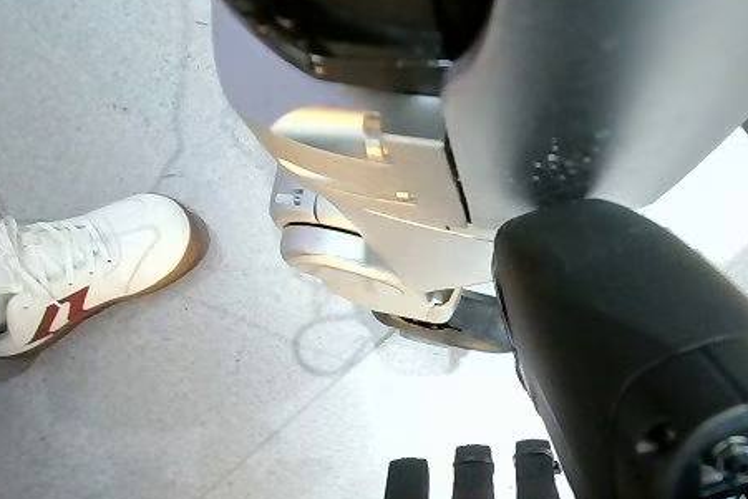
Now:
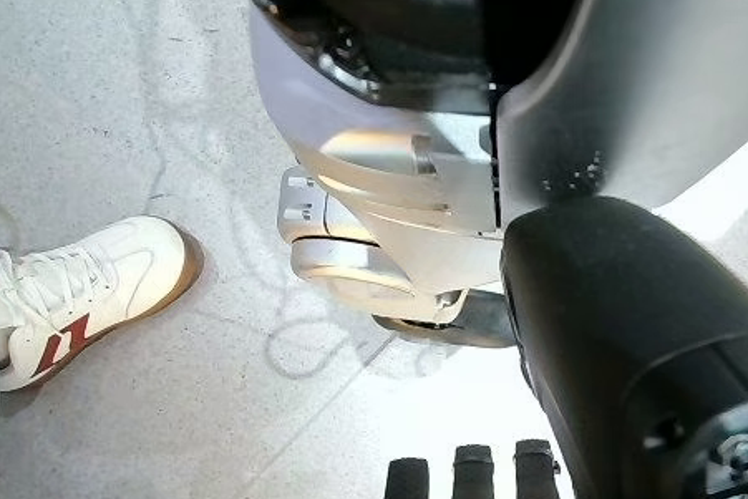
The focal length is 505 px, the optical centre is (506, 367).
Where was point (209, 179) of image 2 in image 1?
[222, 163]
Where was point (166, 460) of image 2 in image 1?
[154, 438]
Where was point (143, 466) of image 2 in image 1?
[130, 442]
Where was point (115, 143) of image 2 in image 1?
[133, 120]
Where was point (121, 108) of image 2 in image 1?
[142, 87]
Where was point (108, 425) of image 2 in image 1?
[100, 398]
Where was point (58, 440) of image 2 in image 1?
[50, 409]
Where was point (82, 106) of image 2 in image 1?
[103, 82]
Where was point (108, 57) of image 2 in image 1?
[134, 35]
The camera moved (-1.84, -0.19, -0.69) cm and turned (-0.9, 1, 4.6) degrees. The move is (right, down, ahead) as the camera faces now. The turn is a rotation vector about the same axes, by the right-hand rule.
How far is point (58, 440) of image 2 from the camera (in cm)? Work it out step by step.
In image 1: (50, 409)
Lens distortion: small
Corrected for the turn = (50, 409) rotated by (0.9, -1, -4.6) degrees = (39, 439)
Shift in x = 39 - 58 = -19 px
Pixels from centre = 39 - 506 = -467 px
Depth = (focal length * move right - pixels from centre * move ahead) / shift = (505 * (-1.84) - (-467) * (-0.69)) / (-19) = (-929.2 - 322.23) / (-19) = -1251.43 / (-19) = 65.9 cm
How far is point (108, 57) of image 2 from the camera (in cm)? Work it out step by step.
In image 1: (134, 35)
Lens distortion: small
Corrected for the turn = (134, 35) rotated by (0.9, -1, -4.6) degrees = (90, 51)
Shift in x = 90 - 108 = -18 px
Pixels from centre = 90 - 506 = -416 px
Depth = (focal length * move right - pixels from centre * move ahead) / shift = (505 * (-1.84) - (-416) * (-0.69)) / (-18) = (-929.2 - 287.04) / (-18) = -1216.24 / (-18) = 67.6 cm
